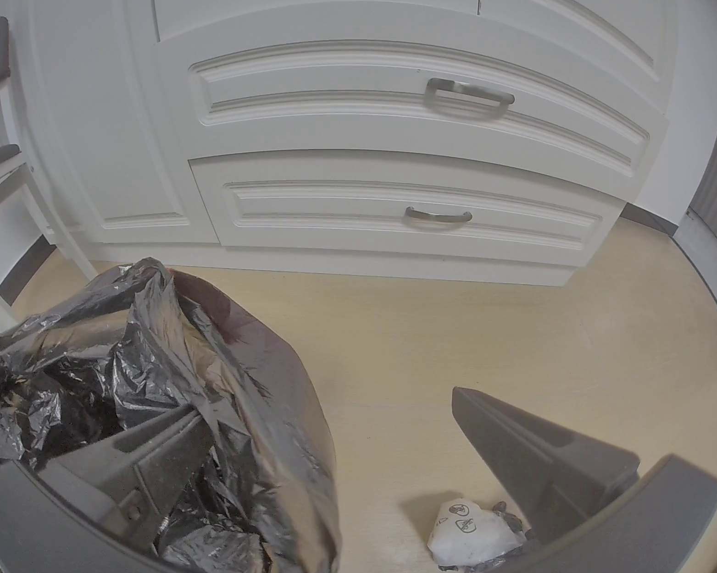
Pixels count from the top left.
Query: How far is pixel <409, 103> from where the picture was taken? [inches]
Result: 9.3 in
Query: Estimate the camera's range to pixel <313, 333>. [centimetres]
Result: 40.6 cm
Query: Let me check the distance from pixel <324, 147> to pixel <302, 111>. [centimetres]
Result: 5.6 cm
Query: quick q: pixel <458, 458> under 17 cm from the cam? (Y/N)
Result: N
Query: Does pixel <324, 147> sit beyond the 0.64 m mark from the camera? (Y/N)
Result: N
